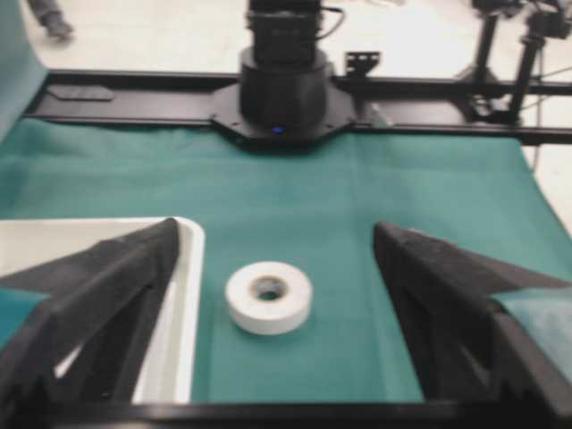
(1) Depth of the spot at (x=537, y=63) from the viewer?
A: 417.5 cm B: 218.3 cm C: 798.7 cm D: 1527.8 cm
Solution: B
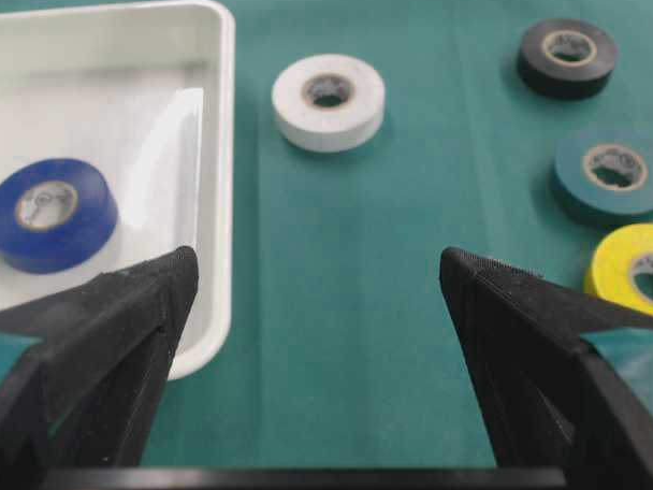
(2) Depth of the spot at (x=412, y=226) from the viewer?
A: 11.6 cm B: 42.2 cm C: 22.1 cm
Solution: B
